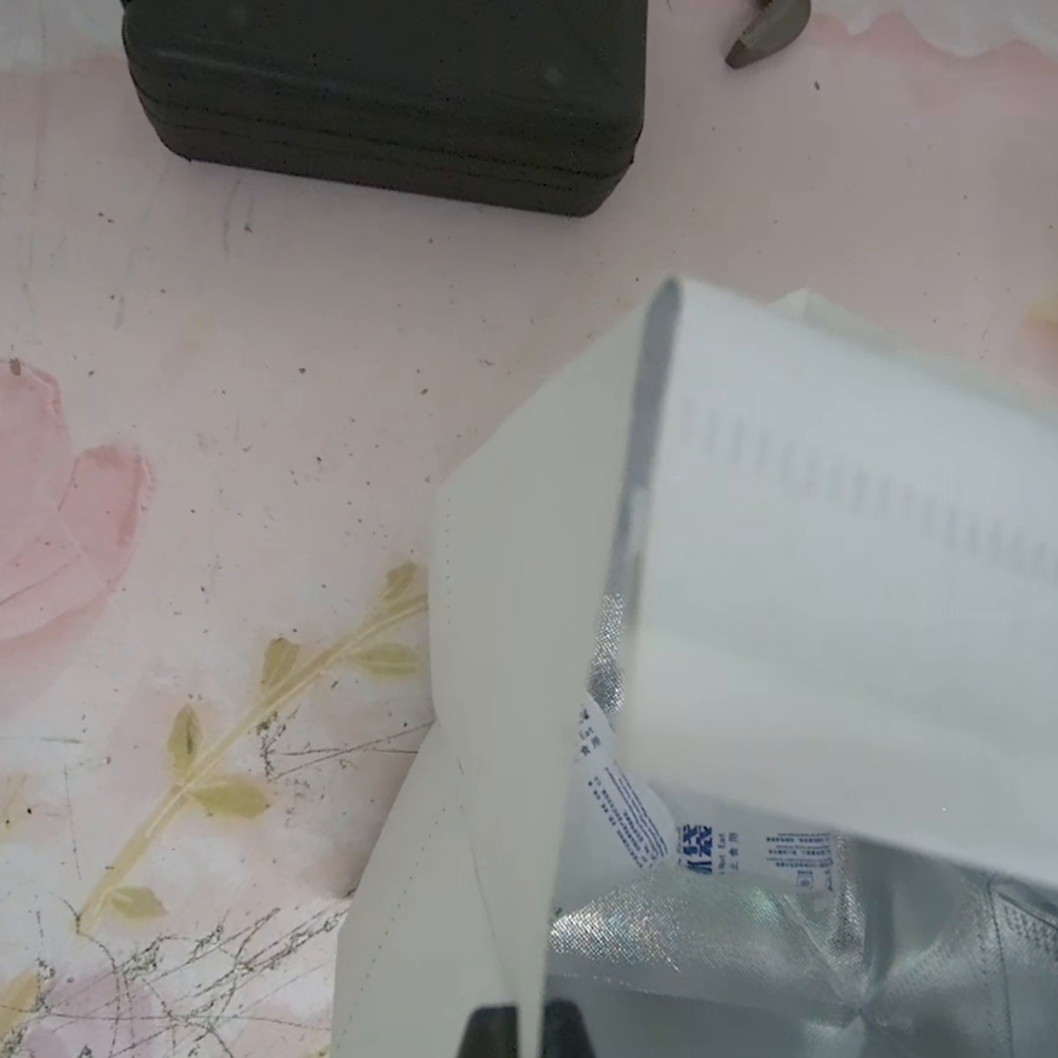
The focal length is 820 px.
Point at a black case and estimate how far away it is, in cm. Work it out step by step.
Location: (402, 38)
Endpoints: (126, 49), (644, 49)
Size in pixels = 644 − 126 = 518 px
Physical size ≈ 18.3 cm
Distance = focal length × physical size / size in pixels = 820 × 18.3 / 518 = 29.0 cm
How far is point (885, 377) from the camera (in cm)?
7.0
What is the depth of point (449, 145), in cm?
31.1
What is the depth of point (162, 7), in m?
0.273
